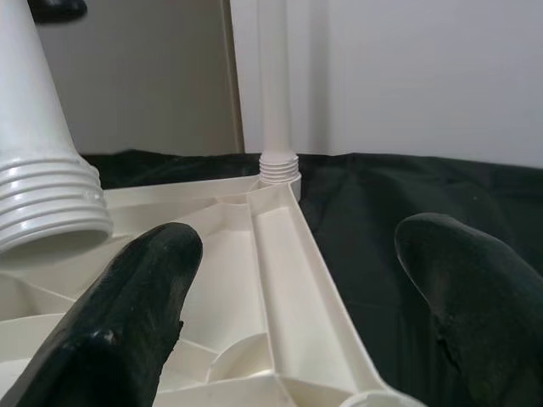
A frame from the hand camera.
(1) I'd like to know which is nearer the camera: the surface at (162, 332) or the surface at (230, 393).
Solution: the surface at (162, 332)
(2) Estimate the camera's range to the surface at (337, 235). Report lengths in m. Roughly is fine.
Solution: around 0.32 m
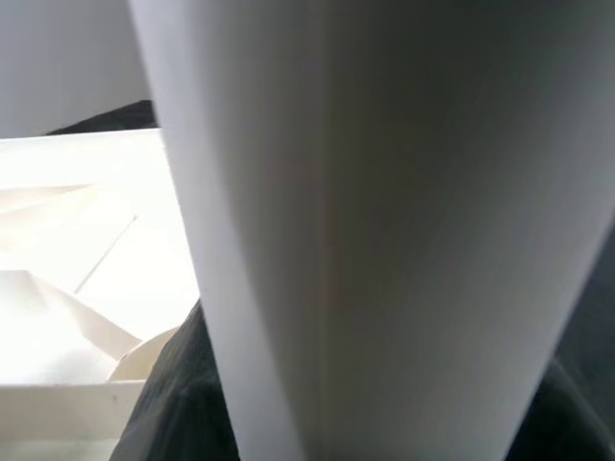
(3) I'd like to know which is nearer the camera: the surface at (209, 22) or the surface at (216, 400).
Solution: the surface at (209, 22)
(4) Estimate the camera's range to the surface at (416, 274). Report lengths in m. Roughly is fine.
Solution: around 0.05 m
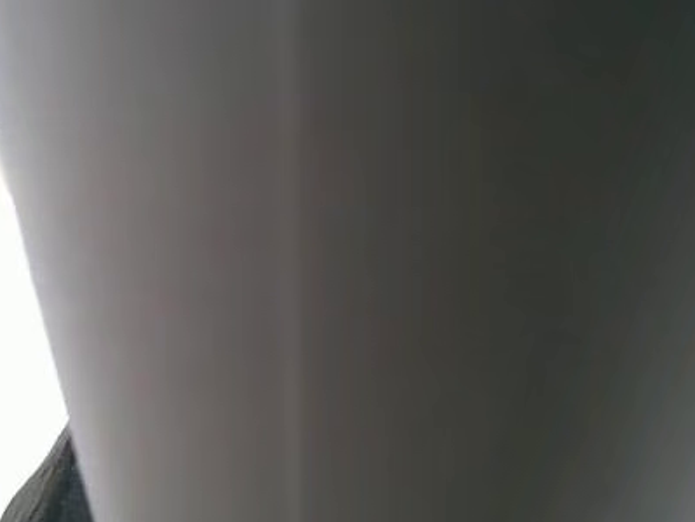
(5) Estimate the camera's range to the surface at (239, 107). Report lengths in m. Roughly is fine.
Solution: around 0.04 m
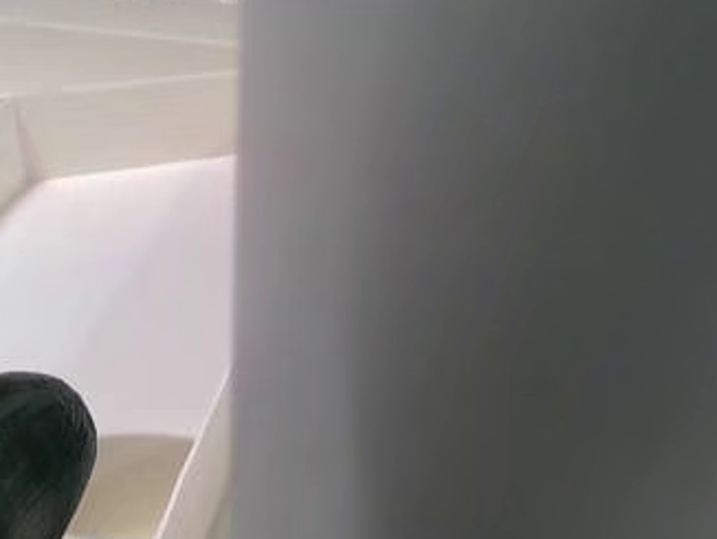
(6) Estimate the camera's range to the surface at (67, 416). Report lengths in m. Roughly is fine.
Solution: around 0.09 m
